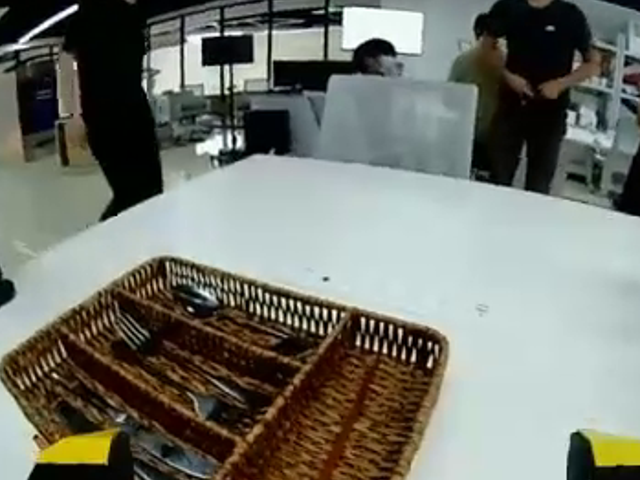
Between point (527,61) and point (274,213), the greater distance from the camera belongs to point (527,61).
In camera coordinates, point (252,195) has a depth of 819 millimeters.
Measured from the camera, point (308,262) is 533 millimeters away.
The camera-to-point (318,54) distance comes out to 5435 millimeters.
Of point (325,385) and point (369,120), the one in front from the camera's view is point (325,385).
